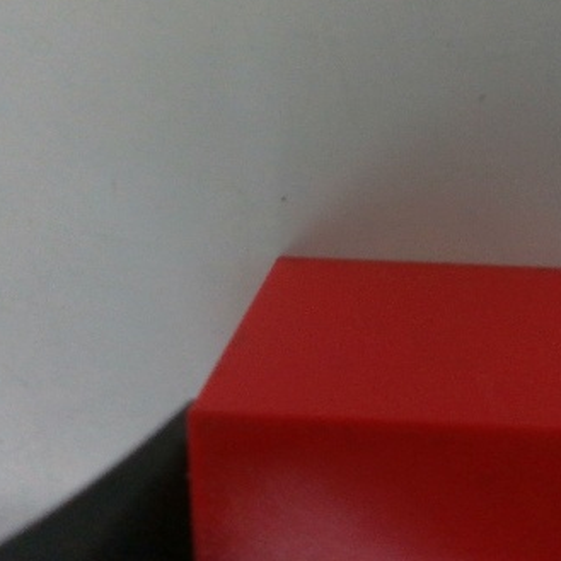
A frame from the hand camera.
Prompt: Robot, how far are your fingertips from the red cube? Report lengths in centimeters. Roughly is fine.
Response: ~4 cm

